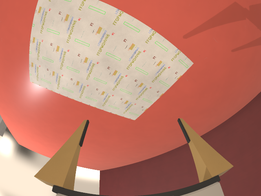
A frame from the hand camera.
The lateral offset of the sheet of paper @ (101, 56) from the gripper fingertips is 4.9 cm to the left.
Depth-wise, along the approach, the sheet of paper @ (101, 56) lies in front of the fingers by 9.3 cm.
